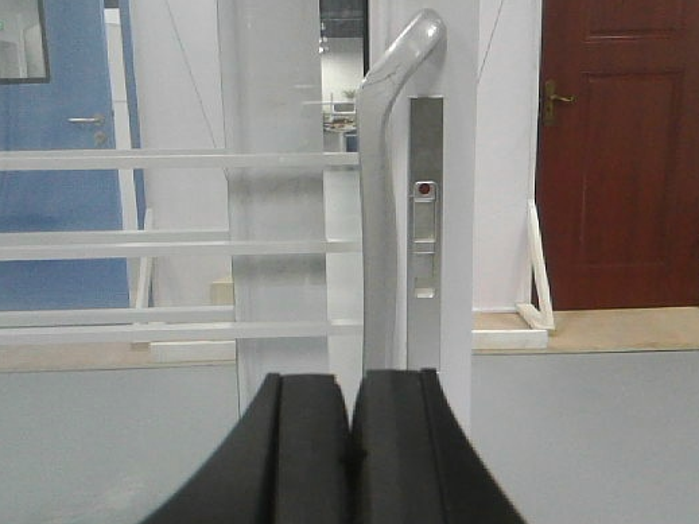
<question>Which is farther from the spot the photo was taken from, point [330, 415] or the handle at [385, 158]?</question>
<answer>the handle at [385, 158]</answer>
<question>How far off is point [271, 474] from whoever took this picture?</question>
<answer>9.2 cm</answer>
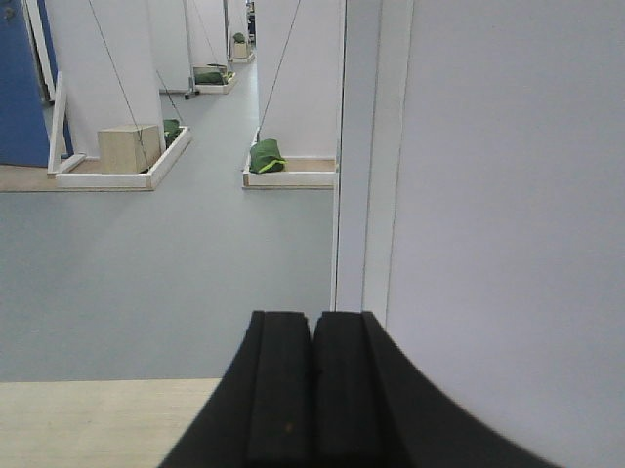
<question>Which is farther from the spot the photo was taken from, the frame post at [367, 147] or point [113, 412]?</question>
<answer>point [113, 412]</answer>
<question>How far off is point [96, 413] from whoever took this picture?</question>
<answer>126.1 cm</answer>
